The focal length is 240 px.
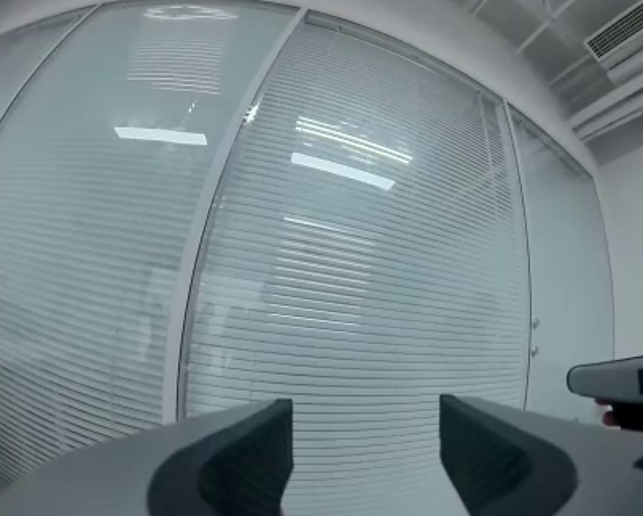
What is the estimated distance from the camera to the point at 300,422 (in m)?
0.442

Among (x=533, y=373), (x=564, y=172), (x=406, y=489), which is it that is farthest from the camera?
(x=564, y=172)

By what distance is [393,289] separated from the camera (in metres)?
0.550

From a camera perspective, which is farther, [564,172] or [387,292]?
[564,172]

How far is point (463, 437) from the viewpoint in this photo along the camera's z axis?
56 mm

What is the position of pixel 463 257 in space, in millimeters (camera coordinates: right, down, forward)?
(405, -10, 613)

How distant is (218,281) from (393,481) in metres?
0.633

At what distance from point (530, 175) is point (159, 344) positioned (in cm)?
138.2

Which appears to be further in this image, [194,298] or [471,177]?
[471,177]

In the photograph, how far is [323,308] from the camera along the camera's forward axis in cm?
51.1

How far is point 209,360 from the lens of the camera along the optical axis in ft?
1.459

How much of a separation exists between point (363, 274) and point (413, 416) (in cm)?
37.5

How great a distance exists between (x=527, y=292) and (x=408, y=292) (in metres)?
0.516

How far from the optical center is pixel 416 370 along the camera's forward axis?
512mm

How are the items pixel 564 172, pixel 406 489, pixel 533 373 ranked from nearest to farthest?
1. pixel 406 489
2. pixel 533 373
3. pixel 564 172

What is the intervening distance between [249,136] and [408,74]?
0.636m

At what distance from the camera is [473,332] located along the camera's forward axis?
56.8 centimetres

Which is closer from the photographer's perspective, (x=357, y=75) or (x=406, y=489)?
(x=406, y=489)

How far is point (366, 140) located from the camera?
63.0 centimetres

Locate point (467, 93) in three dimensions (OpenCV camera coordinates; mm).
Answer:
(575, -723, 808)

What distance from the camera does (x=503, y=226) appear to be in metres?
0.680

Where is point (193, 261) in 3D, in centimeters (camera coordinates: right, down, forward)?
(-26.0, 0.4, 47.7)

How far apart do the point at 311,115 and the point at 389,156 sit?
23.8 centimetres
